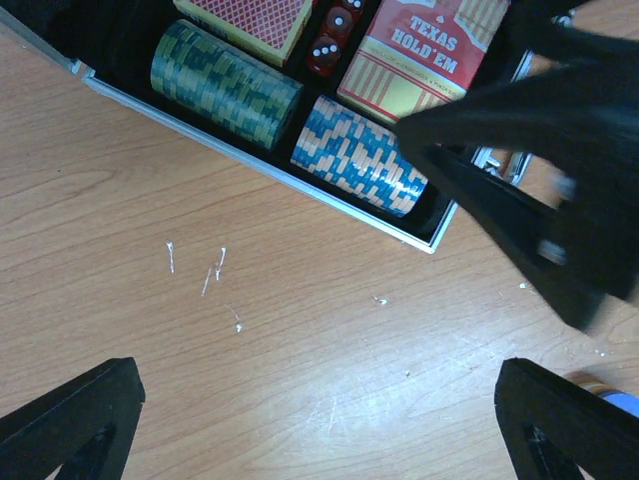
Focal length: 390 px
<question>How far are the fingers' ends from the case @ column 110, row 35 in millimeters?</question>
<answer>192 mm</answer>
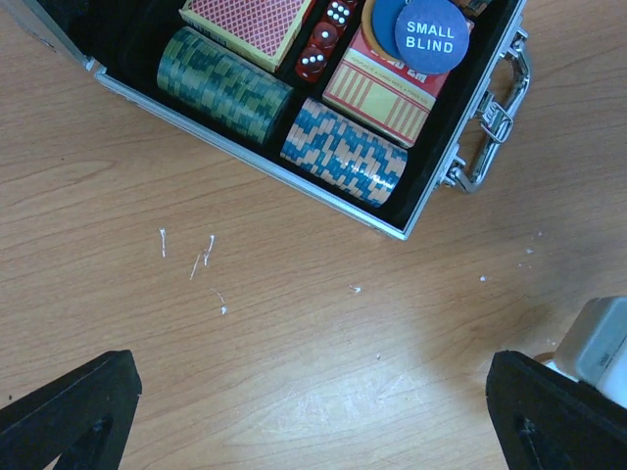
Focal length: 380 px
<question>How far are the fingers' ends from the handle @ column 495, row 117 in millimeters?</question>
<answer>231 mm</answer>
